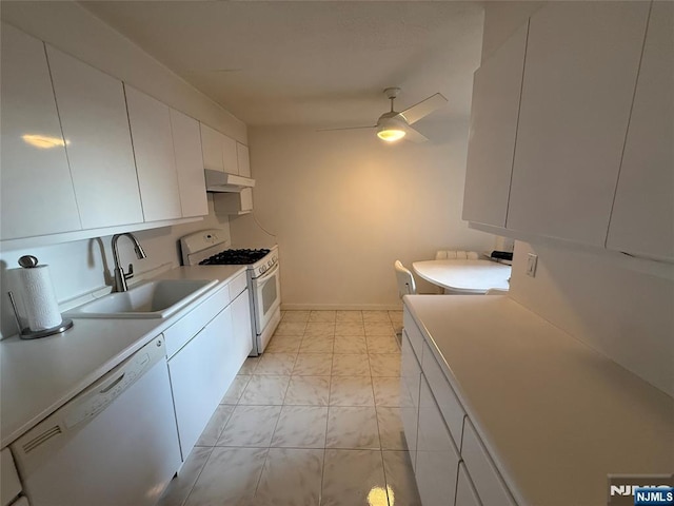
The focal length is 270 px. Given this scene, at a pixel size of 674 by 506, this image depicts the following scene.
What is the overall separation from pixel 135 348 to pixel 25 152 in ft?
2.87

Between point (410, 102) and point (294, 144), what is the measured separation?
1.52 m

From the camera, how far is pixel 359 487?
1.49m

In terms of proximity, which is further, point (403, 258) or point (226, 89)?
point (403, 258)

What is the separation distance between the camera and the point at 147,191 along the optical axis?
171cm

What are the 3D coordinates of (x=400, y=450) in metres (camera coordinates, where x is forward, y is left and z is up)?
(1.71, -0.40, -1.24)

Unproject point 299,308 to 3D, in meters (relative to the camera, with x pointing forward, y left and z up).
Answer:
(3.90, 0.54, -0.79)

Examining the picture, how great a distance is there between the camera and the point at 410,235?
11.8ft

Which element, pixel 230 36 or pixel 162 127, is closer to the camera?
pixel 230 36

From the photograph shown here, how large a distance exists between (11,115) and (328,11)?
4.54 feet

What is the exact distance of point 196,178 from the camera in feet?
7.38

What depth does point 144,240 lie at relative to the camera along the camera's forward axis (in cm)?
212

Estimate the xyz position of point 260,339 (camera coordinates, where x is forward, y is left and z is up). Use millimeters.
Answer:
(2744, 771, -878)

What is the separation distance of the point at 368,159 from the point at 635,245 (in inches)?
121

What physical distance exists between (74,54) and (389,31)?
154 centimetres

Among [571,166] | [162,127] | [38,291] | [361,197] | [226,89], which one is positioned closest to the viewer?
[571,166]

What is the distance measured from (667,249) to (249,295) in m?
2.59

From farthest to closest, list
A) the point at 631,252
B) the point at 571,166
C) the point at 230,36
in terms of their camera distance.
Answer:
the point at 230,36
the point at 571,166
the point at 631,252

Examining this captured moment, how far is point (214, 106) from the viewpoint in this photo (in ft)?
8.43

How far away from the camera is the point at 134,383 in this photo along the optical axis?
1160 mm

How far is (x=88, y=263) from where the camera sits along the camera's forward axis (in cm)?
165

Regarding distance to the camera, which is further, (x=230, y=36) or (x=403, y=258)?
(x=403, y=258)

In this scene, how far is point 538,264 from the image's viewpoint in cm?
138
